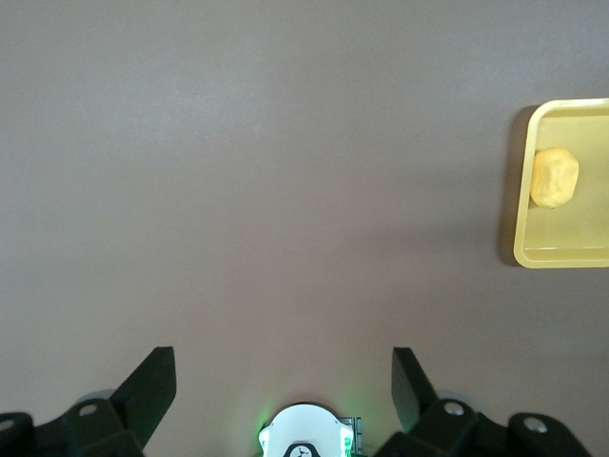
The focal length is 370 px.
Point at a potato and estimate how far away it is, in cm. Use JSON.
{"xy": [554, 177], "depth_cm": 54.8}
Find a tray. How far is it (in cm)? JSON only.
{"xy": [572, 252], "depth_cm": 61.4}
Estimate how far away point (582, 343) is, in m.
0.654
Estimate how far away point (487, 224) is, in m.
0.611
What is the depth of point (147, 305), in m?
0.682
